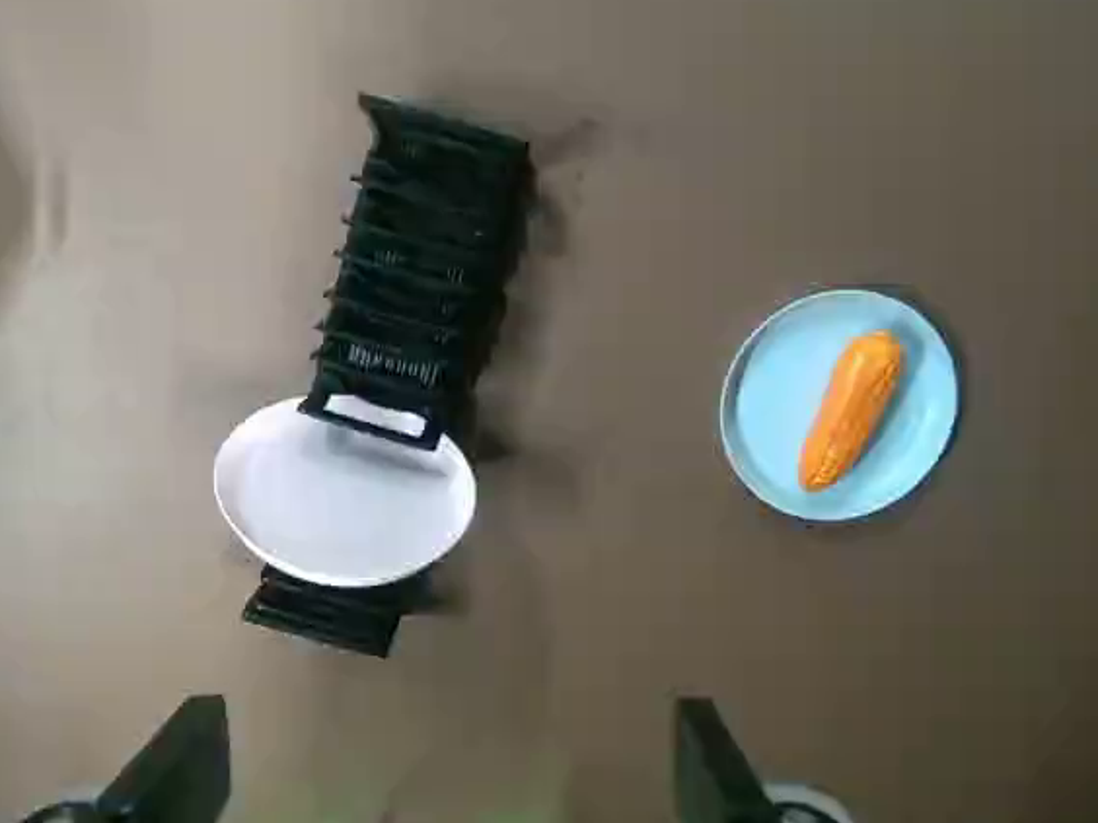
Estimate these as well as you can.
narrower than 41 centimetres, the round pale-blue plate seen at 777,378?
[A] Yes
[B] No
[A] Yes
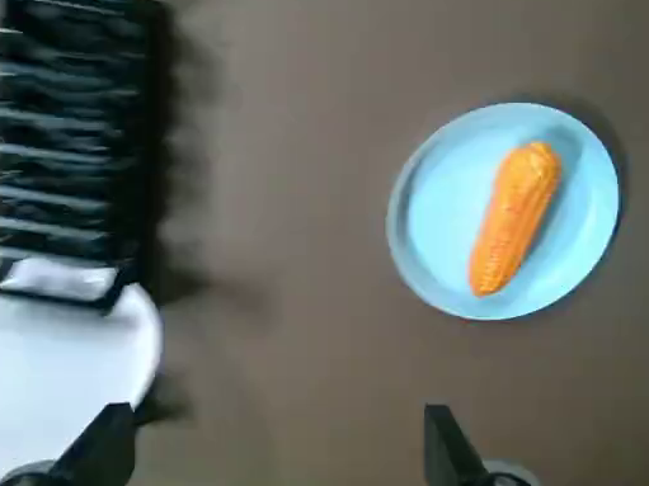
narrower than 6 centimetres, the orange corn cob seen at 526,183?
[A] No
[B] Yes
[B] Yes
